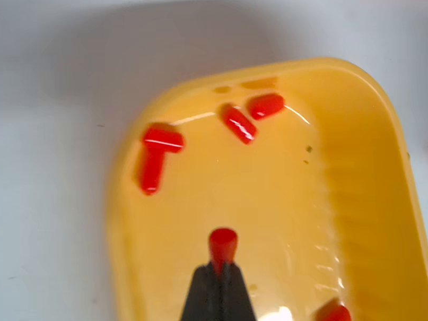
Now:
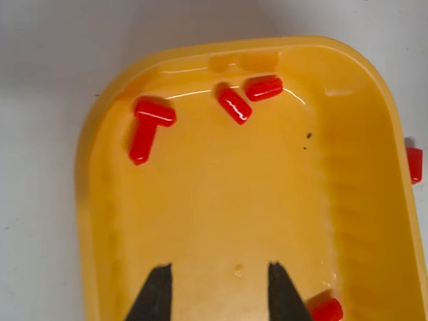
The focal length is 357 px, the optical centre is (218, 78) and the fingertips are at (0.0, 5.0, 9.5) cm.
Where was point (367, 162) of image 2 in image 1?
[369, 172]
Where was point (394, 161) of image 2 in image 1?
[399, 168]
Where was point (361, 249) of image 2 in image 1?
[366, 255]
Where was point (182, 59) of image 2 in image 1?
[195, 90]
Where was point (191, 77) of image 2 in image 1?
[198, 101]
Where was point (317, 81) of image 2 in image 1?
[317, 96]
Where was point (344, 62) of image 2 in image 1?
[346, 78]
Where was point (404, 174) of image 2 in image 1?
[408, 182]
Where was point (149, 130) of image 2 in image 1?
[158, 158]
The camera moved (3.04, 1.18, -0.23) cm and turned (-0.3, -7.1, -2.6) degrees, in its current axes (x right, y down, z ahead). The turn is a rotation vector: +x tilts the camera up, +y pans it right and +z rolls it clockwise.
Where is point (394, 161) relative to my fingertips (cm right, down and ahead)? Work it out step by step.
Same point in image 1: (399, 168)
Lens distortion: small
With the camera's turn undone = (399, 168) rotated by (0.3, 7.1, 2.6) degrees = (454, 182)
Parallax in x = 454 - 394 = 60 px
Pixels from centre = 454 - 218 = 236 px
Depth = (focal length * move right - pixels from centre * move ahead) / parallax = (357 * 3.04 - 236 * (-0.23)) / 60 = (1085.28 - (-54.28)) / 60 = 1139.56 / 60 = 19.0 cm
Right of the camera ≈ 9.4 cm
Down from the camera ≈ 4.1 cm
Offset = (right, down, depth) - fingertips = (9.4, 4.1, 19.0) - (0.0, 5.0, 9.5) = (9.4, -0.9, 9.5) cm
Between the fingers? no
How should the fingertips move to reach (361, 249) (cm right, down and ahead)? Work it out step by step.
Same point in image 1: (366, 255)
Lens distortion: small
With the camera's turn undone = (366, 255) rotated by (0.3, 7.1, 2.6) degrees = (412, 271)
Parallax in x = 412 - 361 = 51 px
Pixels from centre = 412 - 218 = 194 px
Depth = (focal length * move right - pixels from centre * move ahead) / parallax = (357 * 3.04 - 194 * (-0.23)) / 51 = (1085.28 - (-44.62)) / 51 = 1129.9 / 51 = 22.2 cm
Right of the camera ≈ 8.9 cm
Down from the camera ≈ 10.0 cm
Offset = (right, down, depth) - fingertips = (8.9, 10.0, 22.2) - (0.0, 5.0, 9.5) = (8.9, 5.0, 12.7) cm
Between the fingers? no
